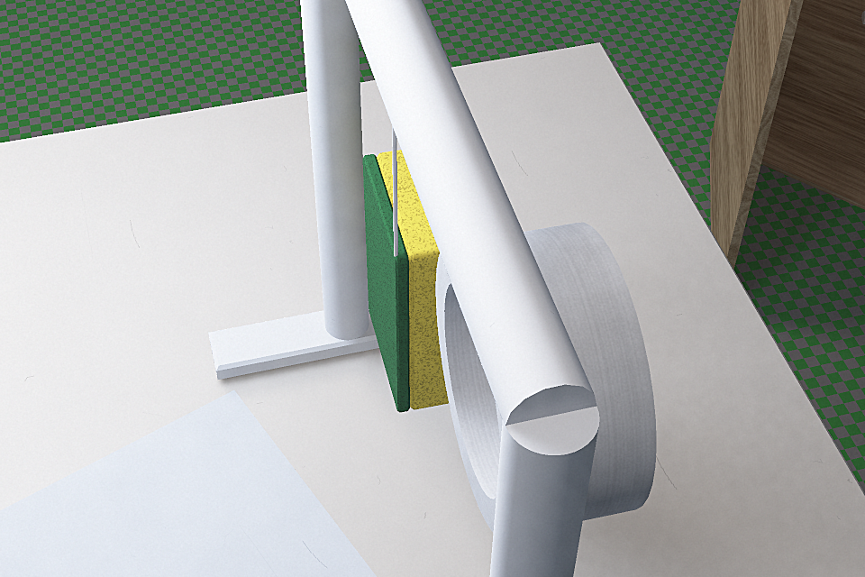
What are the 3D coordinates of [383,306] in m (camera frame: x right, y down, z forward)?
(-0.023, 0.009, 0.631)

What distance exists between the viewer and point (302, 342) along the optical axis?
781mm

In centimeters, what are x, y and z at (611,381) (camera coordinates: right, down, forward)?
(5.6, 2.9, 42.1)

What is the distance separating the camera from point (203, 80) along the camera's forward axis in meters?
2.42

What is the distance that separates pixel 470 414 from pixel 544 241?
85mm

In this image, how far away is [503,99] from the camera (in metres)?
0.95

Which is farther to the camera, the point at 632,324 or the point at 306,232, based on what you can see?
the point at 306,232

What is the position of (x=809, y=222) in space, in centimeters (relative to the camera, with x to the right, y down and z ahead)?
(61.6, -10.8, 219.2)

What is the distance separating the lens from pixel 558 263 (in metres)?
0.44

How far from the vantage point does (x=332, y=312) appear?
76.7 cm

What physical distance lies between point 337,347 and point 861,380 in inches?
54.18

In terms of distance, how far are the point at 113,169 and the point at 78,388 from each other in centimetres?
18.5

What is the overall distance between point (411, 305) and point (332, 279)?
16.1cm

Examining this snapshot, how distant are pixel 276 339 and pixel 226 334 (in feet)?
0.10

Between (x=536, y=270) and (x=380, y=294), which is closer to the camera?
(x=536, y=270)

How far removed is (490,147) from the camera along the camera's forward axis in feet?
3.00

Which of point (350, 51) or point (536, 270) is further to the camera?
point (350, 51)

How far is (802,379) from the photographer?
197.1cm

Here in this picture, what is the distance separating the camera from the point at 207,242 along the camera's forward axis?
85.2 cm

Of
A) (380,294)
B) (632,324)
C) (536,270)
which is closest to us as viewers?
(536,270)

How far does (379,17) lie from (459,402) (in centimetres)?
14.4

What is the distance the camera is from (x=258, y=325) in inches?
31.05

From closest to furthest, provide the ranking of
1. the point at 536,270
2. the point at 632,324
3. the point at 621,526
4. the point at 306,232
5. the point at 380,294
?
1. the point at 536,270
2. the point at 632,324
3. the point at 380,294
4. the point at 621,526
5. the point at 306,232
